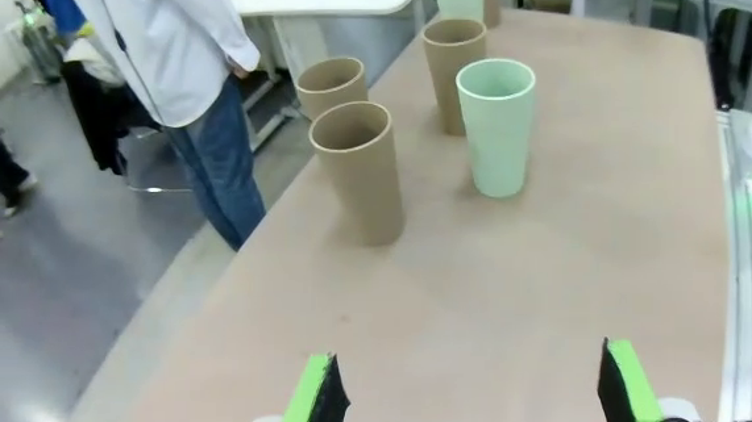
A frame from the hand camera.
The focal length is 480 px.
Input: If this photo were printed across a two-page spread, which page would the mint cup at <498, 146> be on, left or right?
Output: right
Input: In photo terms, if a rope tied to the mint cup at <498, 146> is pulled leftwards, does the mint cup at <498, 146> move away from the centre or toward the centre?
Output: toward the centre
